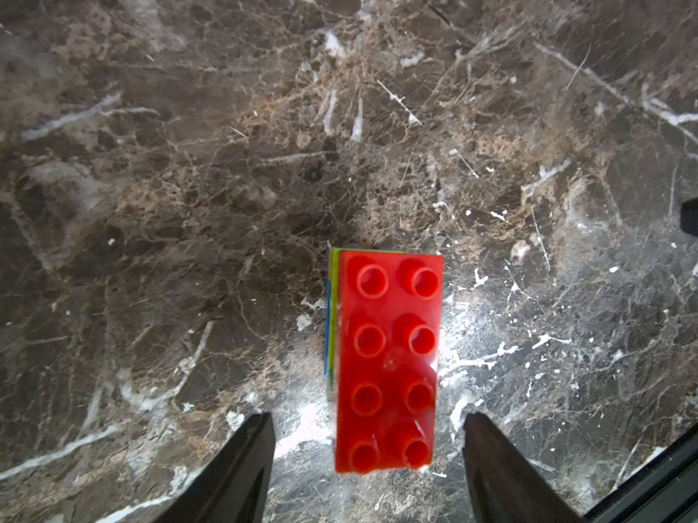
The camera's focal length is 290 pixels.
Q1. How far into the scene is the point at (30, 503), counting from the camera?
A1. 15.8 cm

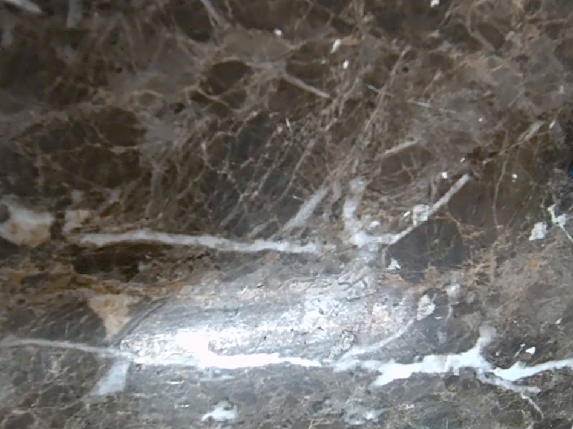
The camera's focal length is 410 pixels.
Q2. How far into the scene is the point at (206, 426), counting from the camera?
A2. 15.0 cm

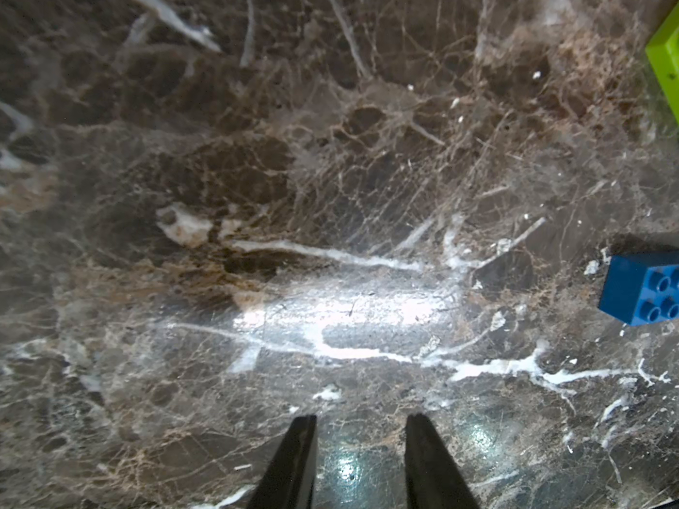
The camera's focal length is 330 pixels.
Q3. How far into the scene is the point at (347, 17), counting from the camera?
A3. 10.9 cm

